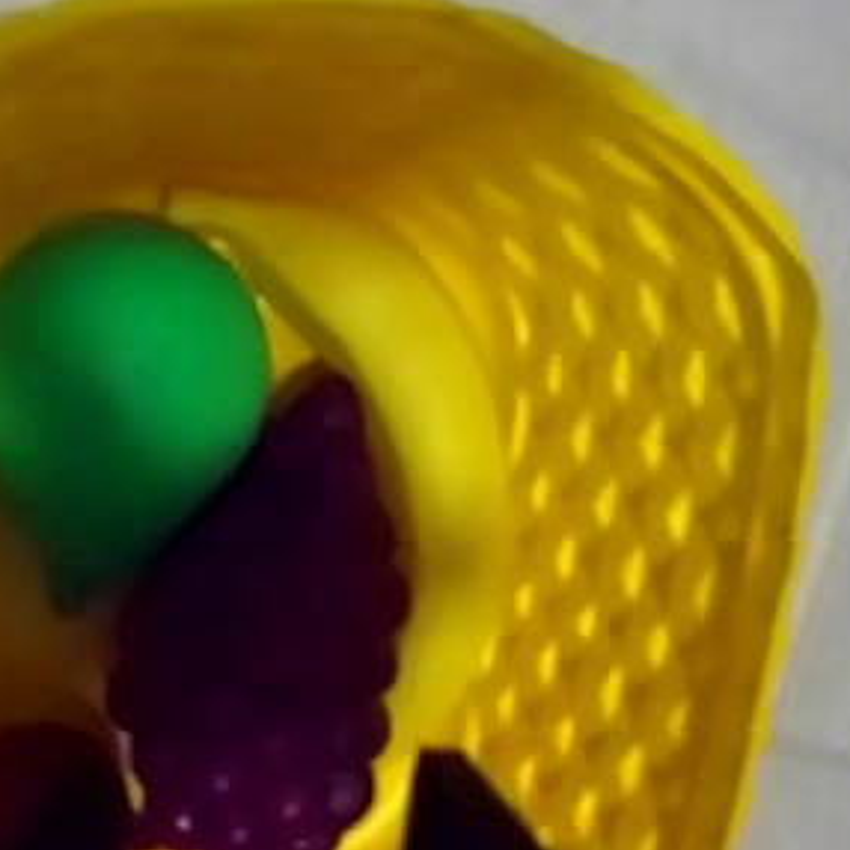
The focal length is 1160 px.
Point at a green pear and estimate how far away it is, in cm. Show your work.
Position in the image: (120, 387)
Opposite edges: (31, 241), (193, 508)
Span in pixels = √((193 - 31)² + (508 - 241)²) = 312 px
Actual span ≈ 6.2 cm
Depth = focal length · actual span / span in pixels = 1160 · 6.2 / 312 = 23.1 cm
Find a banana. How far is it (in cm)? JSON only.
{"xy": [402, 307], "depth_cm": 24.9}
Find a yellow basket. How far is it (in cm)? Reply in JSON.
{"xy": [708, 417], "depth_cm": 23.0}
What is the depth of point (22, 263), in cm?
21.8
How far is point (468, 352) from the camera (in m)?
0.25
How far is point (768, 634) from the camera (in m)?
0.21
